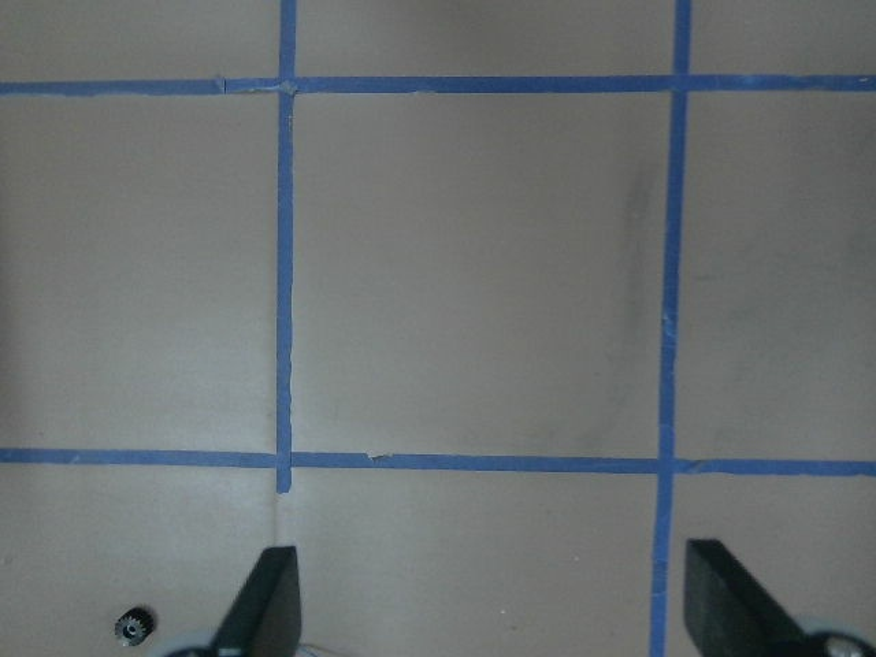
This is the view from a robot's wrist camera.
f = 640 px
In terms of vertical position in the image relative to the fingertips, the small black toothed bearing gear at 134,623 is further down.
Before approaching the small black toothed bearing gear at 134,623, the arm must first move 21.6 centimeters to the left and 16.6 centimeters down.
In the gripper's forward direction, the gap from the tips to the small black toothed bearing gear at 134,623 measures 24.3 centimeters.
